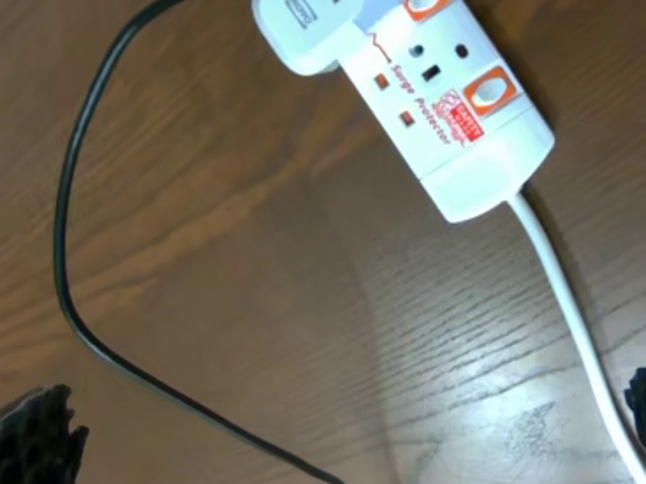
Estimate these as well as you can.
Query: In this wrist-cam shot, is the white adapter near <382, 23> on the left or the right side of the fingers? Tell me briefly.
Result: Going by the photo, right.
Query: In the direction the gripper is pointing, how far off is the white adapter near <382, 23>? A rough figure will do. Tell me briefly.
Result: Looks like 220 millimetres.
